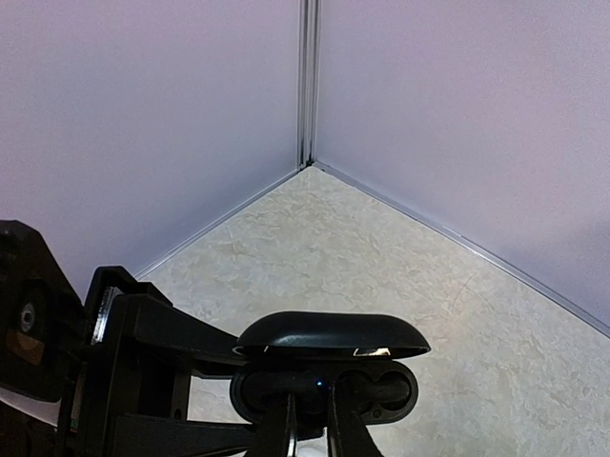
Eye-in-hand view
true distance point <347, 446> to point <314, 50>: 27.0 inches
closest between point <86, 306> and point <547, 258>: point <86, 306>
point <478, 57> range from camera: 16.1 inches
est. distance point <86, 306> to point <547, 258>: 26.2 inches
